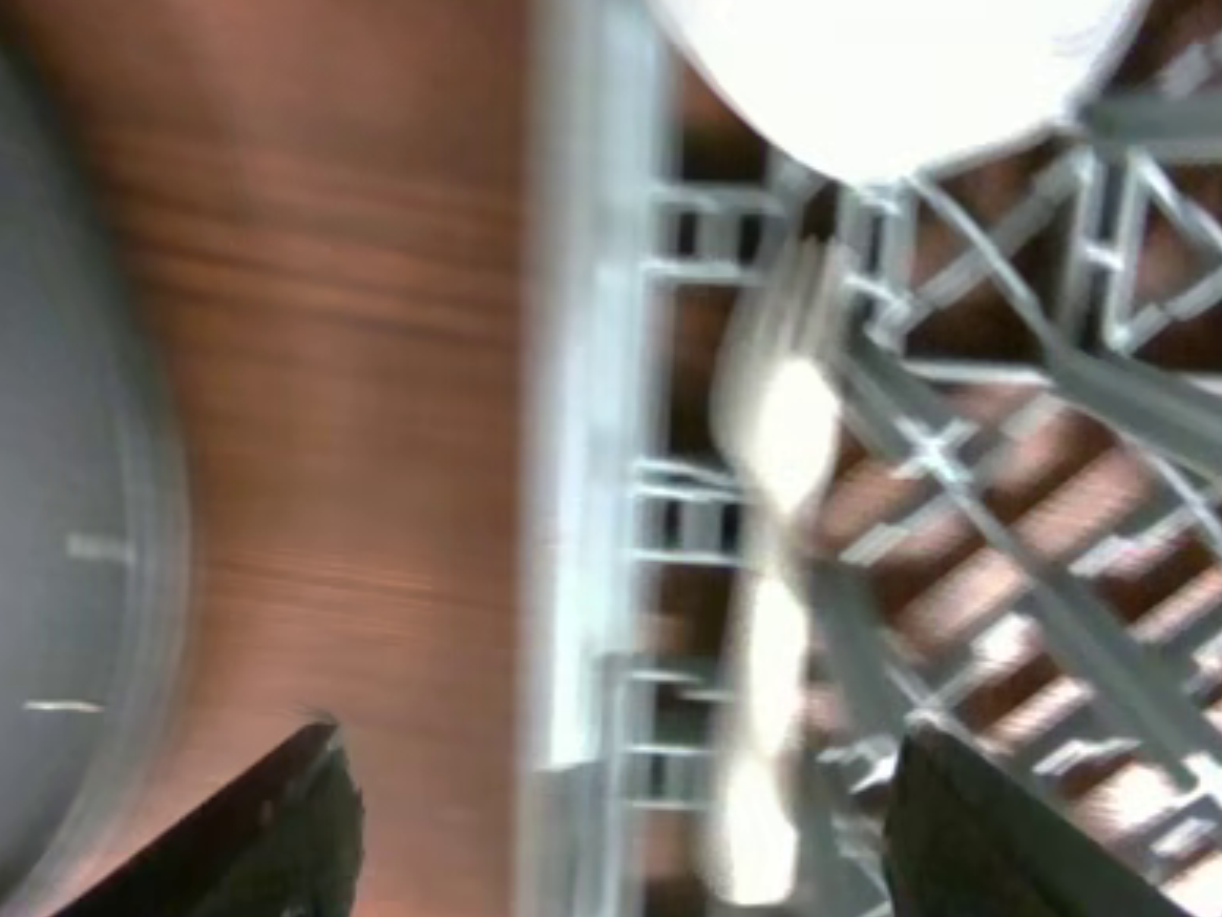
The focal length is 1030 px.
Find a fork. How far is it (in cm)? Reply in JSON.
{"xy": [776, 404], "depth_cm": 21.7}
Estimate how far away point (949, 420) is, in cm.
16.0
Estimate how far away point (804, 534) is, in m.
0.252
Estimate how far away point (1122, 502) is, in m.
0.246
